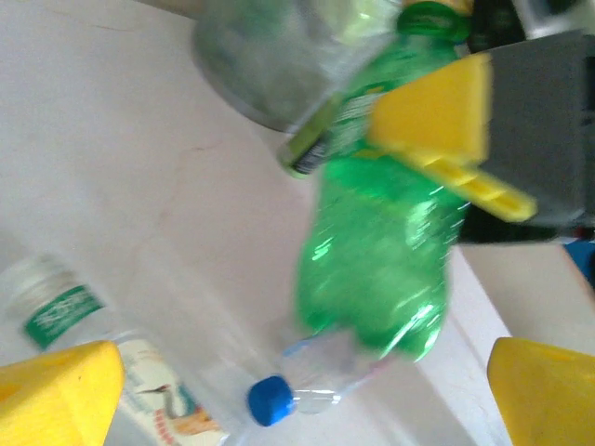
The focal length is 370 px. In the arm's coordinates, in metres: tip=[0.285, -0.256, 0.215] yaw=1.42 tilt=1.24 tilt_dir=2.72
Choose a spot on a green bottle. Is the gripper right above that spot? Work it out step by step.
Green bottle: pixel (373, 274)
Where the gripper would land: (129, 442)
Gap right in the image ≈ 0.031 m
Gap up in the image ≈ 0.037 m
Image right, in the arm's axes = (cos(yaw), sin(yaw)) = (cos(1.42), sin(1.42)) = (0.150, 0.989)
Image up, in the arm's axes = (-sin(yaw), cos(yaw)) = (-0.989, 0.150)
Move = gap right × image right + gap up × image up = 0.031 × (0.150, 0.989) + 0.037 × (-0.989, 0.150) = (-0.032, 0.036) m
Goal = tip + move = (0.285, -0.256) + (-0.032, 0.036) = (0.253, -0.220) m
Distance to move = √((-0.032)² + 0.036²) = 0.048 m
Lined up (within 0.02 m)? 0.048 ≥ 0.02, so no
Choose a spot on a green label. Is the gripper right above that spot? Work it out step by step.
Green label: pixel (57, 316)
Where the gripper would land: (129, 442)
Gap right in the image ≈ -0.055 m
Gap up in the image ≈ 0.054 m
Image right, in the arm's axes = (cos(yaw), sin(yaw)) = (cos(1.42), sin(1.42)) = (0.150, 0.989)
Image up, in the arm's axes = (-sin(yaw), cos(yaw)) = (-0.989, 0.150)
Move = gap right × image right + gap up × image up = -0.055 × (0.150, 0.989) + 0.054 × (-0.989, 0.150) = (-0.062, -0.046) m
Goal = tip + move = (0.285, -0.256) + (-0.062, -0.046) = (0.223, -0.302) m
Distance to move = √((-0.062)² + (-0.046)²) = 0.077 m
Lined up (within 0.02 m)? 0.077 ≥ 0.02, so no
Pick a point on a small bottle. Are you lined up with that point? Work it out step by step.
Small bottle: pixel (327, 364)
Where the gripper would land: (129, 442)
Gap right in the image ≈ 0.159 m
Gap up in the image ≈ 0.079 m
Image right, in the arm's axes = (cos(yaw), sin(yaw)) = (cos(1.42), sin(1.42)) = (0.150, 0.989)
Image up, in the arm's axes = (-sin(yaw), cos(yaw)) = (-0.989, 0.150)
Move = gap right × image right + gap up × image up = 0.159 × (0.150, 0.989) + 0.079 × (-0.989, 0.150) = (-0.054, 0.169) m
Goal = tip + move = (0.285, -0.256) + (-0.054, 0.169) = (0.231, -0.087) m
Distance to move = √((-0.054)² + 0.169²) = 0.177 m
Lined up (within 0.02 m)? 0.177 ≥ 0.02, so no
